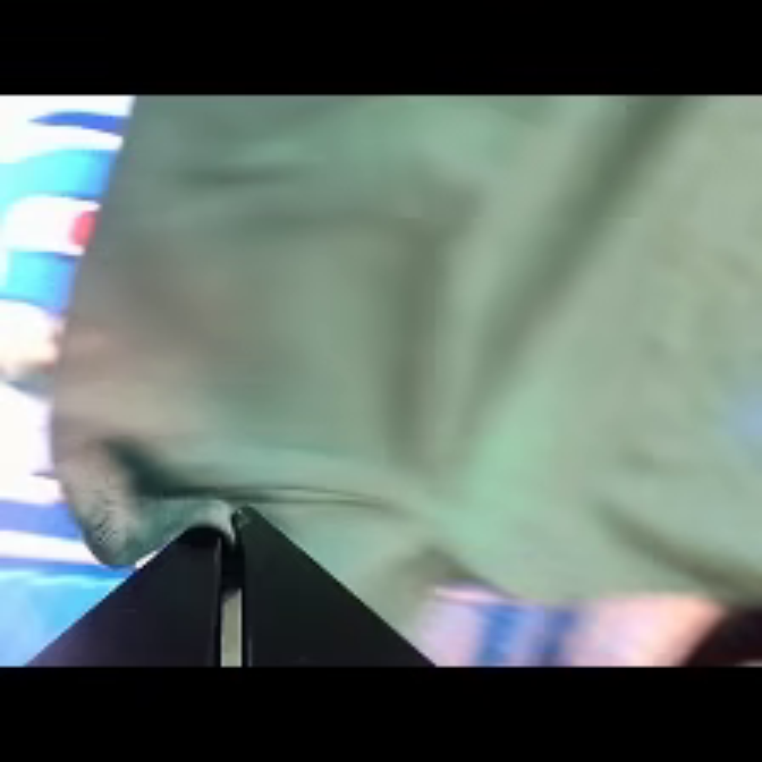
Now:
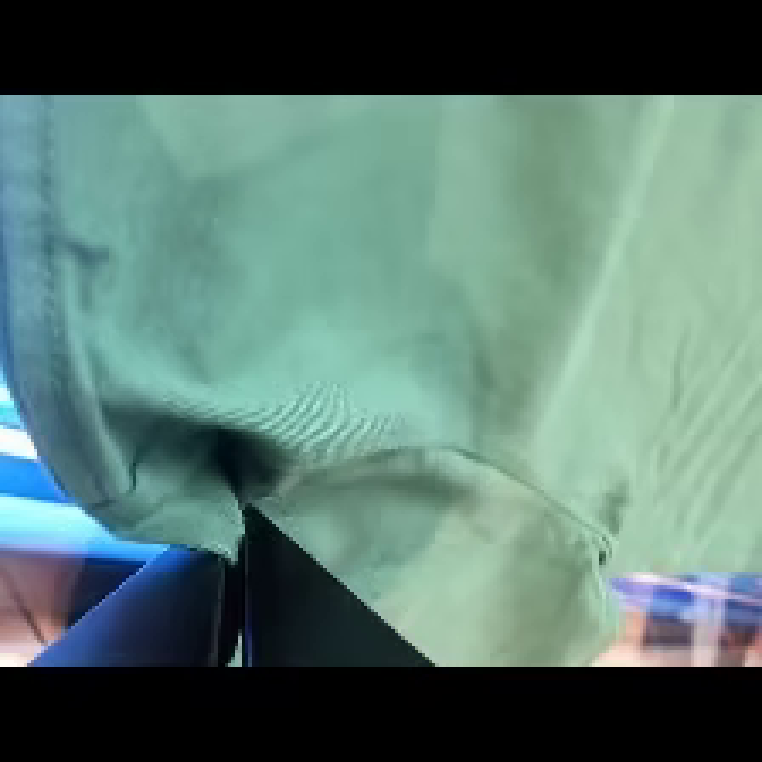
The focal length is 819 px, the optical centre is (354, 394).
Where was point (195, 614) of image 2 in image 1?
on the gripper
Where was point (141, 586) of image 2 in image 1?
on the gripper
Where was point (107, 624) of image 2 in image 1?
on the gripper
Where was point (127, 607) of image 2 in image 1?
on the gripper
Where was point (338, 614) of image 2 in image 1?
on the gripper
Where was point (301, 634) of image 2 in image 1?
on the gripper
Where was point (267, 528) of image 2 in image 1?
on the gripper
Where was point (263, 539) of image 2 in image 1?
on the gripper
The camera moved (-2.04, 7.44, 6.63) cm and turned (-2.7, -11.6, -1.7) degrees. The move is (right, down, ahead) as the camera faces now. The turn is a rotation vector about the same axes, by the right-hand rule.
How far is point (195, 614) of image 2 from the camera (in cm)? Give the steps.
Match in image 1: it moves with the camera, so can't triangulate
Depth by eye ~ 11.6 cm
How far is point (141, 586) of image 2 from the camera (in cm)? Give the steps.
Match in image 1: it moves with the camera, so can't triangulate
Depth by eye ~ 12.0 cm
